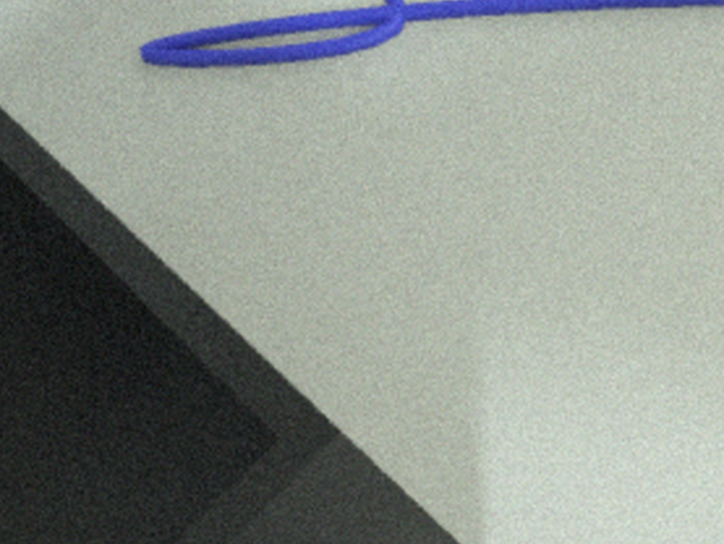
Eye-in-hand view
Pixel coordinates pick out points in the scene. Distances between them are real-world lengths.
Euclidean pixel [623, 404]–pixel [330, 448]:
8.6 centimeters
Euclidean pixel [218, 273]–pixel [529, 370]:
9.4 centimeters
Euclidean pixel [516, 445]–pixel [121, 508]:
9.6 centimeters
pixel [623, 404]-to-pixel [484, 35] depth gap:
7.7 centimeters
